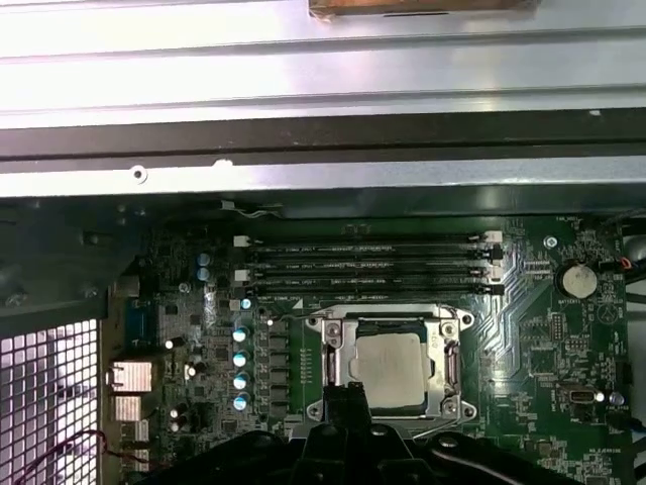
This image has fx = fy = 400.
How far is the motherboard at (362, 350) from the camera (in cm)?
24.1
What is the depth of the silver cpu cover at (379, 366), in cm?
23.8
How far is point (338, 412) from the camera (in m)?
0.133
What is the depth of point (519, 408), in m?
0.240
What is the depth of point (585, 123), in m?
0.097
